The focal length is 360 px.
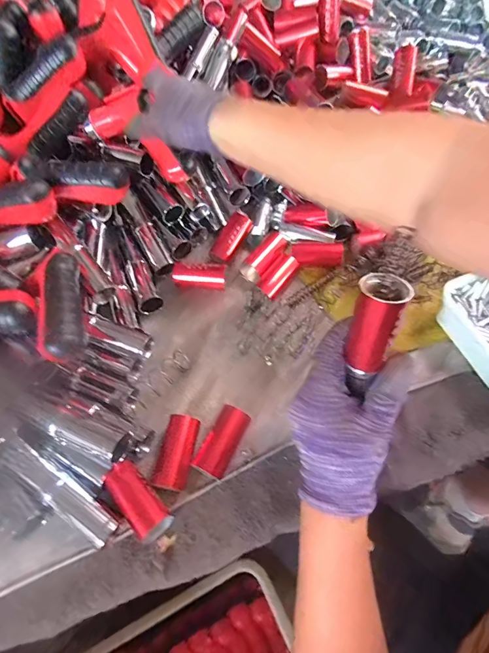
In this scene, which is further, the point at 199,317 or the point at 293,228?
the point at 293,228

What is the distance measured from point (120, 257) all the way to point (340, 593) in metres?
0.411

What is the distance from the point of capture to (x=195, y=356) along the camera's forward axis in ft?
1.280

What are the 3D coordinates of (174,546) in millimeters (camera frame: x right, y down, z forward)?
(-58, 183, 304)

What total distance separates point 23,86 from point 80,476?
0.449 metres

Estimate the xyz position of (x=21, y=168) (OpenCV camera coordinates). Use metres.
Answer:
(-0.230, -0.162, 0.375)

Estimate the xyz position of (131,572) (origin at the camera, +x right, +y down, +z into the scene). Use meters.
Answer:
(-0.092, 0.199, 0.296)

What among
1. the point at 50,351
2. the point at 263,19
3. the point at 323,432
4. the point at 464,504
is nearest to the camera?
the point at 323,432

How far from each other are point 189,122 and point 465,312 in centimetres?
32.8

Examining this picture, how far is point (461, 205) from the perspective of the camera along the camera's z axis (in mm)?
229

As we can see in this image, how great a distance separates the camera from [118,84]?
0.506m

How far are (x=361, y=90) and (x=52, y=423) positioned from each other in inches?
22.05

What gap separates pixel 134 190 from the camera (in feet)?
1.553

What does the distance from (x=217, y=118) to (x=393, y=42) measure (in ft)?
1.399

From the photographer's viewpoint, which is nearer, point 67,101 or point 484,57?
point 67,101

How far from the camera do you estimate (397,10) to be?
0.625 metres

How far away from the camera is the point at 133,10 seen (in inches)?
16.84

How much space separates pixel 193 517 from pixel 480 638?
212mm

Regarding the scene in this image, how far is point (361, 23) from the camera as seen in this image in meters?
0.572

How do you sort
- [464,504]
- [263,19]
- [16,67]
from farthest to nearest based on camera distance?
[464,504]
[263,19]
[16,67]

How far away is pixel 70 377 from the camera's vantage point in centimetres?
36.2

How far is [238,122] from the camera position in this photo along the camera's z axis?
31.8 centimetres
